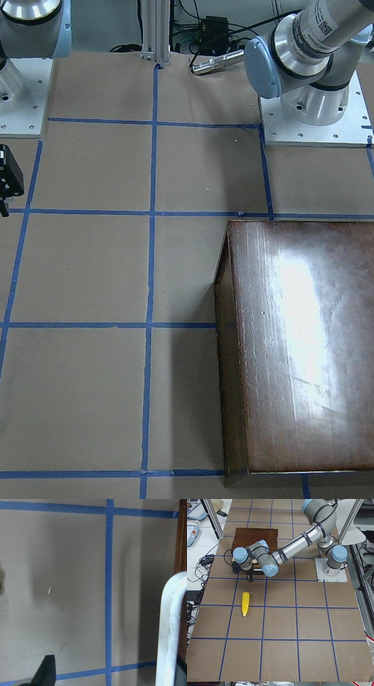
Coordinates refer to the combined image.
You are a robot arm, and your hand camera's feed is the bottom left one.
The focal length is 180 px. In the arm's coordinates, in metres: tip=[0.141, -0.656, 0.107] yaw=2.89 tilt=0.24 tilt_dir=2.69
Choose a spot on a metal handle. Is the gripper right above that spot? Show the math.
Metal handle: at (172, 628)
Spot straight below the gripper: (86, 621)
Offset right in the image ≈ 0.042 m
Offset up in the image ≈ 0.033 m (measured parallel to the ground, though from here the point appears below the landing spot)
Image right, in the arm's axes = (cos(yaw), sin(yaw)) = (cos(2.89), sin(2.89)) = (-0.969, 0.249)
Image up, in the arm's axes = (-sin(yaw), cos(yaw)) = (-0.249, -0.969)
Move = offset right · image right + offset up · image up = 0.042 · (-0.969, 0.249) + 0.033 · (-0.249, -0.969) = (-0.049, -0.022) m
Goal = tip + move = (0.141, -0.656) + (-0.049, -0.022) = (0.092, -0.678) m
Distance to move = √((-0.049)² + (-0.022)²) = 0.054 m
Lined up (within 0.02 m)? 0.054 ≥ 0.02, so no
